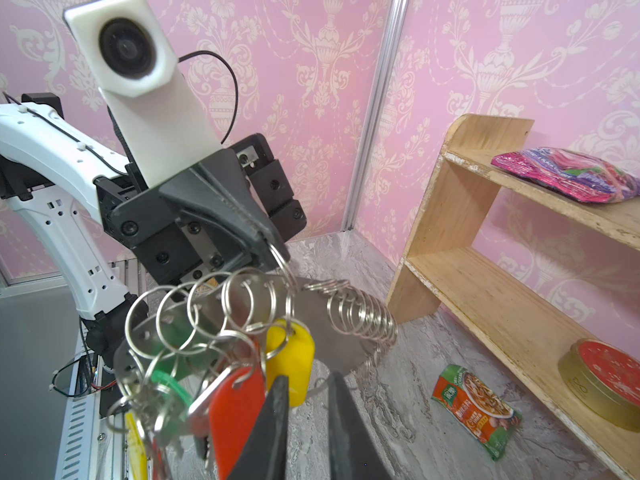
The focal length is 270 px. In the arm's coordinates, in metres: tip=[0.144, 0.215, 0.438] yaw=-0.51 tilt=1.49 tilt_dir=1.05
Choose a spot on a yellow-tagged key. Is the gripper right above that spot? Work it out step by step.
Yellow-tagged key: at (282, 365)
Going straight down, the gripper lands: below the picture
Error right in the picture ≈ -0.008 m
Error up in the picture ≈ 0.016 m
Picture right, in the arm's axes = (cos(yaw), sin(yaw)) = (cos(-0.51), sin(-0.51)) = (0.873, -0.488)
Picture up, in the arm's axes = (-sin(yaw), cos(yaw)) = (0.488, 0.873)
Move = error right × picture right + error up × picture up = -0.008 × (0.873, -0.488) + 0.016 × (0.488, 0.873) = (0.001, 0.018) m
Target = tip + move = (0.144, 0.215) + (0.001, 0.018) = (0.145, 0.233) m
Distance to move = √(0.001² + 0.018²) = 0.018 m
Lined up (within 0.02 m)? 0.018 < 0.02, so yes
